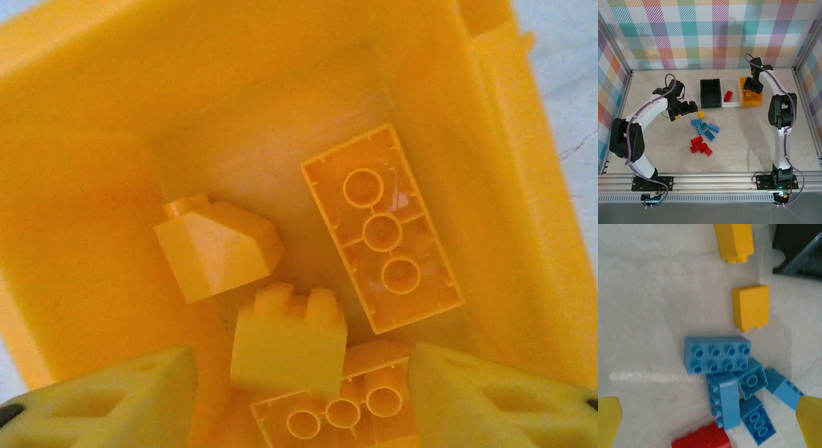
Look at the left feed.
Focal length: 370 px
From this vantage point, how far off is the small yellow brick located at [285, 347]?
Options: 3 inches | 5 inches
5 inches

From this vantage point, how far off is the sloped yellow brick located at [215, 247]?
Options: 3 inches | 2 inches | 4 inches | 1 inch
4 inches

left or right to line up w/ the sloped yellow brick located at [215, 247]?
Options: right | left
left

